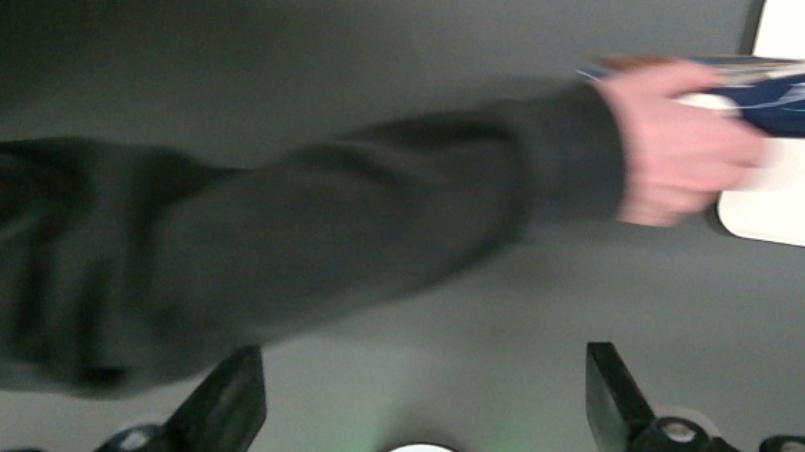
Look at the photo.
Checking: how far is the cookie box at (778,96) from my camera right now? 0.345 m.
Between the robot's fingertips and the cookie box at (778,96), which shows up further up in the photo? The cookie box at (778,96).
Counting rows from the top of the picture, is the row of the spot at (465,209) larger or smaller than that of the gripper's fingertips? Smaller.
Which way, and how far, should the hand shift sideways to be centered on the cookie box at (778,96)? 0.213 m to the right.
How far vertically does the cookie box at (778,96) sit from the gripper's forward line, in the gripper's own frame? 0.066 m up.
